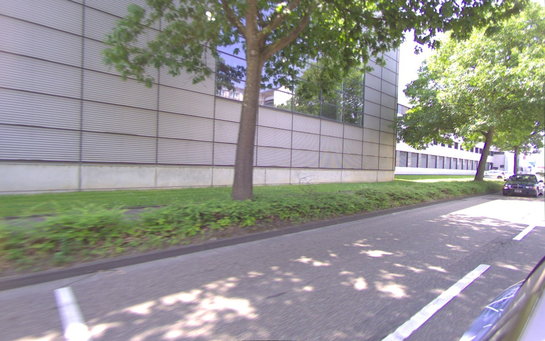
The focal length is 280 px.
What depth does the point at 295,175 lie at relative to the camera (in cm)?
1784

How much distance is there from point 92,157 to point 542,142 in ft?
136

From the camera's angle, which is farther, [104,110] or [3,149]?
[104,110]

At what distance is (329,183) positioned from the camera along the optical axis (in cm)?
1917

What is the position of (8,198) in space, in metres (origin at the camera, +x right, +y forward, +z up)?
(-7.54, 8.16, -0.88)

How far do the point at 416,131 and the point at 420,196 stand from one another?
13.8m

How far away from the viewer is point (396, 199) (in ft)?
35.1

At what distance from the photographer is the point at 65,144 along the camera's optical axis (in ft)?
32.9

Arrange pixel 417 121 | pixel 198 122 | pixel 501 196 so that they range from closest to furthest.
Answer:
pixel 198 122, pixel 501 196, pixel 417 121

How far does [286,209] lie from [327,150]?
13.5 m

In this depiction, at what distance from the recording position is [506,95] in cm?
1826

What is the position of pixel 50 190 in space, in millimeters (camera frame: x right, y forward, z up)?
(-7624, 9848, -780)

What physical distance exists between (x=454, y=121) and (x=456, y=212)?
15044 mm

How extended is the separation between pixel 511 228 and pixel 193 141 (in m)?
11.8

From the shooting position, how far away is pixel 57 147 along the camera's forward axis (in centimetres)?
988

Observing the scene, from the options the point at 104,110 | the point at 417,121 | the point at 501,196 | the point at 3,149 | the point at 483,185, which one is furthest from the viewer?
the point at 417,121

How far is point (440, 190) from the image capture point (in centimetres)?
1340

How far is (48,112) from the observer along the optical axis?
972cm

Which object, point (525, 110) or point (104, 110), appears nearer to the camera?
point (104, 110)

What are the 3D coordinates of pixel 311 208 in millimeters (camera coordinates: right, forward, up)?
(1159, 7683, -1087)

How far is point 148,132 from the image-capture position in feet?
38.9

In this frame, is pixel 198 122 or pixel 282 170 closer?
pixel 198 122

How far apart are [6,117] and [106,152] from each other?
298 centimetres
